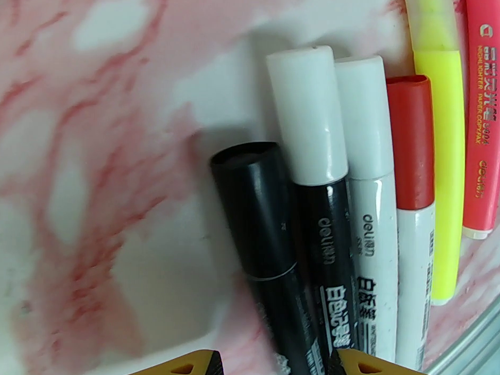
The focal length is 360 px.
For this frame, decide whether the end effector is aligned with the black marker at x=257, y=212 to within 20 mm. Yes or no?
No.
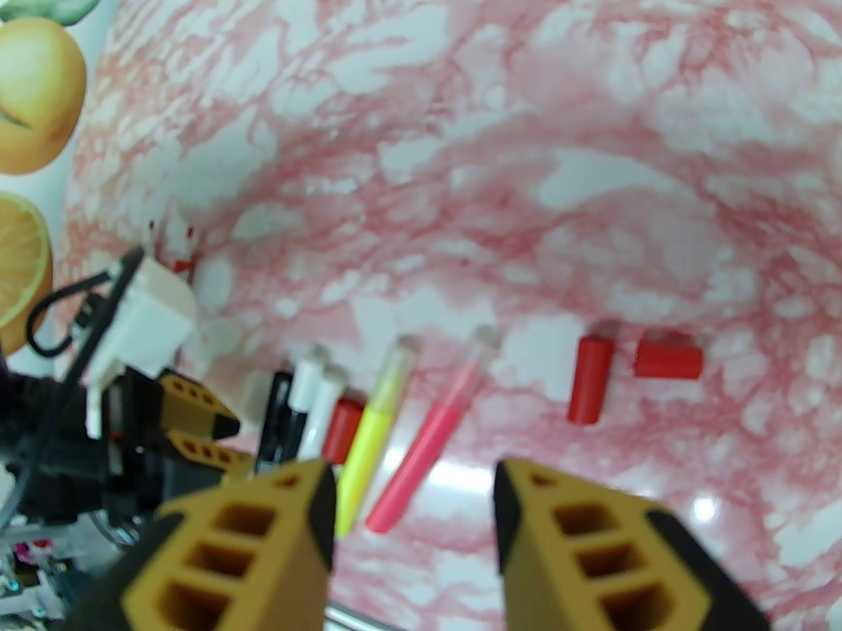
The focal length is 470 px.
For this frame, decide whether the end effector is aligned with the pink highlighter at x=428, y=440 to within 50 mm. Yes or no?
No.
